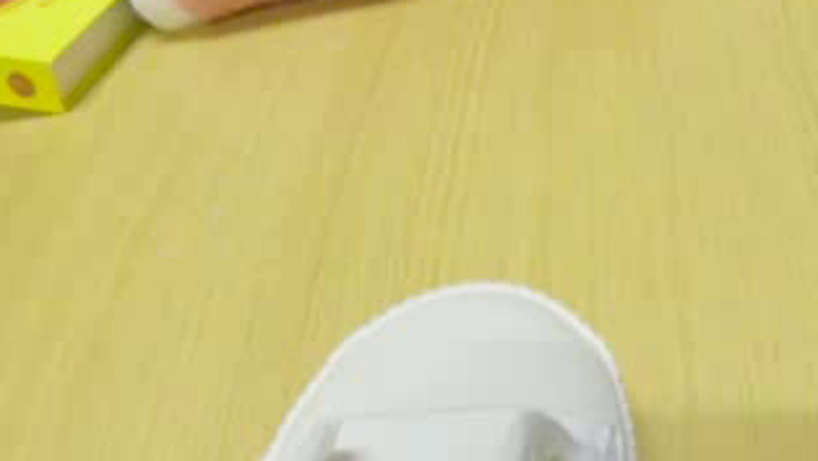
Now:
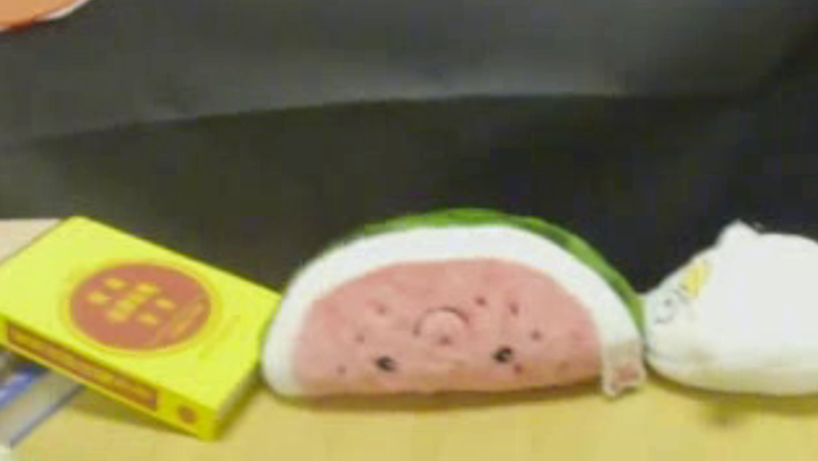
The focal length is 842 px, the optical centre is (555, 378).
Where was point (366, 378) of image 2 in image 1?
out of view
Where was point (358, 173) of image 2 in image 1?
out of view
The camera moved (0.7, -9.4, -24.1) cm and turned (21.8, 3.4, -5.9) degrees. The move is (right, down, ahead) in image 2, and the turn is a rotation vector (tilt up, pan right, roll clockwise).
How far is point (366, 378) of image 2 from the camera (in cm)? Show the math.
Match in image 1: out of view, so can't triangulate
Depth: about 63.2 cm
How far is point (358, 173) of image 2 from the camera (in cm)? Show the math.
Match in image 1: out of view, so can't triangulate
Depth: about 85.0 cm
